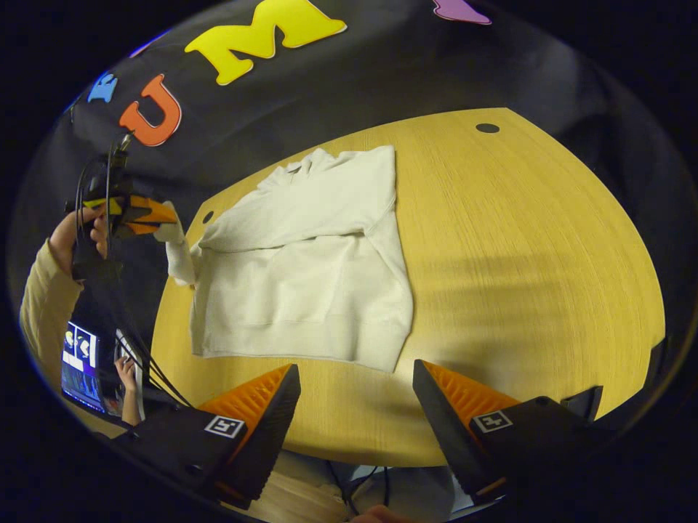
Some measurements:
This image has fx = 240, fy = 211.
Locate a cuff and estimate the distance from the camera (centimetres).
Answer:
(174, 236), 31.3 centimeters
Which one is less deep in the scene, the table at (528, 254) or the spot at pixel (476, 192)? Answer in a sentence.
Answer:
The nearer one is the table at (528, 254).
